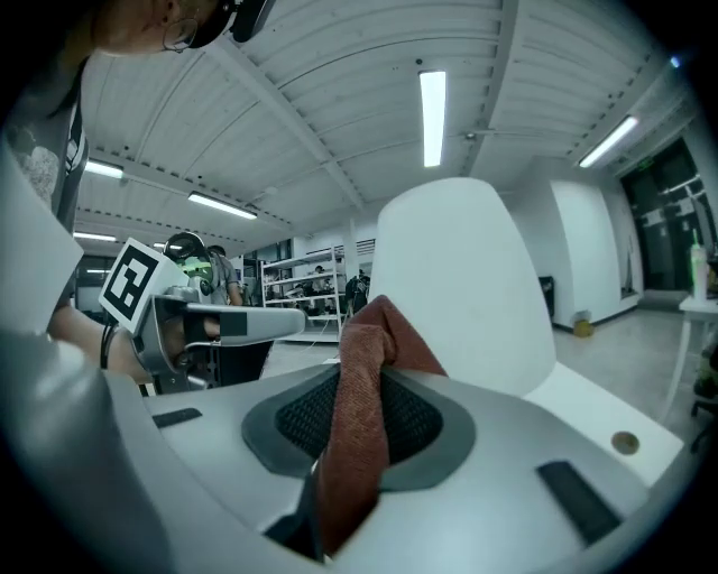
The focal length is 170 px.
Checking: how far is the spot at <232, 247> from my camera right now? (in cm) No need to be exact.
412 cm.
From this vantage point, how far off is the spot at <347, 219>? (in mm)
3476 mm.
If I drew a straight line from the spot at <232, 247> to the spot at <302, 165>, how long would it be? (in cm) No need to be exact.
355 cm.
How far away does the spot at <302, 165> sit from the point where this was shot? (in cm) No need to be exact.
207 cm.
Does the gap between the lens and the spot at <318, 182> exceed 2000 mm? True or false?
True.
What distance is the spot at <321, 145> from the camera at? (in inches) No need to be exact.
67 in.
